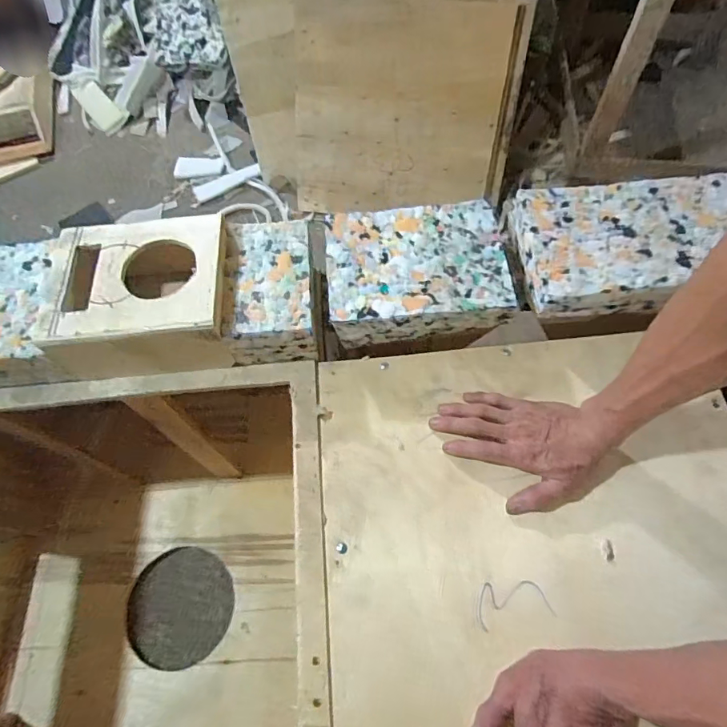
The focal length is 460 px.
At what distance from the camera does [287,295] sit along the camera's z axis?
21.75 inches

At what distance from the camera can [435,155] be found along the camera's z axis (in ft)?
3.971

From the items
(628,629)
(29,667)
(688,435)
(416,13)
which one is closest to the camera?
(628,629)

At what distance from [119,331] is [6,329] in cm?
16.1

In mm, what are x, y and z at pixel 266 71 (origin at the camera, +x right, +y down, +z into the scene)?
(-264, -792, 1253)

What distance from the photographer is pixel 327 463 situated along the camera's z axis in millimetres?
537

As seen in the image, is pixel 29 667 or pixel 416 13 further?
pixel 416 13

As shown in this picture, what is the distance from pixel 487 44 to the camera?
1.054 metres

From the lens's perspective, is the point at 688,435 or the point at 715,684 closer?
the point at 715,684

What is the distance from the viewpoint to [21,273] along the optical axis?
587 millimetres

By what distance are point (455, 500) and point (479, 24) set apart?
1088mm

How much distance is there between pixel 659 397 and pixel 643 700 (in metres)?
0.230

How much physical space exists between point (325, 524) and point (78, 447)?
2.039ft

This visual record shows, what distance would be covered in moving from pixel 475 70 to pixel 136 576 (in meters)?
1.313

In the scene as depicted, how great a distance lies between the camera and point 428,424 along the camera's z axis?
0.551m

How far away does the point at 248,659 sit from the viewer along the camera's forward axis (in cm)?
83.6

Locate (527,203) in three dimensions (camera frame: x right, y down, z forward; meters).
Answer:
(0.210, -0.205, 0.593)

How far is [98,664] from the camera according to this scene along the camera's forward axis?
85.9 centimetres

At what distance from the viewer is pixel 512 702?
1.337 feet

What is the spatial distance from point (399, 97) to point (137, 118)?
106.0cm

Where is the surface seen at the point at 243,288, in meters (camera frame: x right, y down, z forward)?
(-0.146, -0.091, 0.562)

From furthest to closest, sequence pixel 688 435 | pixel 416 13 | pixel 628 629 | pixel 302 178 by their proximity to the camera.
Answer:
1. pixel 302 178
2. pixel 416 13
3. pixel 688 435
4. pixel 628 629
